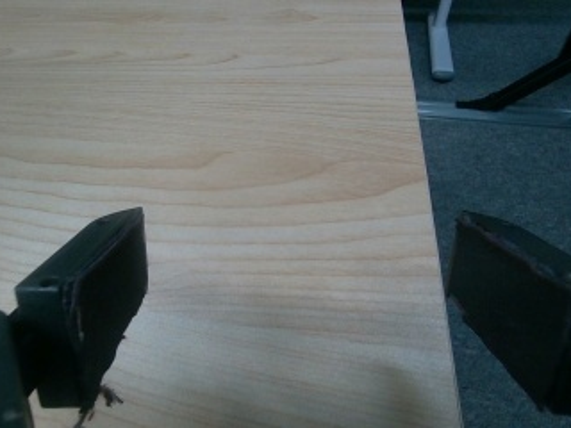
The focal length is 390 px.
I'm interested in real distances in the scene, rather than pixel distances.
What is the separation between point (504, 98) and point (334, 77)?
3.826 ft

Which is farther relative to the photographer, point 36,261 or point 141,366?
point 36,261

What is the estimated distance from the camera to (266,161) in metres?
0.181

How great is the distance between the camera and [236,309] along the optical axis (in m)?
0.131

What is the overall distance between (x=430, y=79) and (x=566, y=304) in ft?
4.807

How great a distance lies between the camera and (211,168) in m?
0.178

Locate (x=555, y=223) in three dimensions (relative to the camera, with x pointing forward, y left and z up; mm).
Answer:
(951, -631, -23)

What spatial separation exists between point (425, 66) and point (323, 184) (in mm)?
1444

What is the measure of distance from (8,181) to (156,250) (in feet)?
0.298

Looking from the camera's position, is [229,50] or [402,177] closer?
[402,177]

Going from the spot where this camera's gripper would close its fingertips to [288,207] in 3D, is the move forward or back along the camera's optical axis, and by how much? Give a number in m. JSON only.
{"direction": "forward", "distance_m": 0.049}

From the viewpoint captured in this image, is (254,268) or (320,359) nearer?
(320,359)

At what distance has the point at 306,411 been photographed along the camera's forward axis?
0.110 meters

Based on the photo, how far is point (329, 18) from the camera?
0.286 meters

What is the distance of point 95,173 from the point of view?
177 mm

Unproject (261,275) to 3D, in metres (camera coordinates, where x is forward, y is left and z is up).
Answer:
(0.140, 0.009, -0.022)

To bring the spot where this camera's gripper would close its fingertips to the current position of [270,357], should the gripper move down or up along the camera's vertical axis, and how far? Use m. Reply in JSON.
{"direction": "down", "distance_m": 0.038}

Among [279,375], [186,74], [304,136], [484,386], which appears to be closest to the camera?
[279,375]

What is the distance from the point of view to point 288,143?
19.0 cm

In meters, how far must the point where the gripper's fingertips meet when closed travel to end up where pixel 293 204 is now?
0.051

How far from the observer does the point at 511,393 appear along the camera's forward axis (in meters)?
0.696

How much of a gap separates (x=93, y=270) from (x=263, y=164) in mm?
118

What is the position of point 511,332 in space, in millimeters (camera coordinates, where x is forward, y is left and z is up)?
(77, -43, -23)

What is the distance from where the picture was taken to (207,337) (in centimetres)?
12.4

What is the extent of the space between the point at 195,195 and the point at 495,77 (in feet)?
4.901

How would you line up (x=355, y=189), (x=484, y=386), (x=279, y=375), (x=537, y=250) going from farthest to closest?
(x=484, y=386) → (x=355, y=189) → (x=279, y=375) → (x=537, y=250)

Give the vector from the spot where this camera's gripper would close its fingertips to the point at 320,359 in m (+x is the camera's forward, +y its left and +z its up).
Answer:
(0.007, -0.010, -0.038)
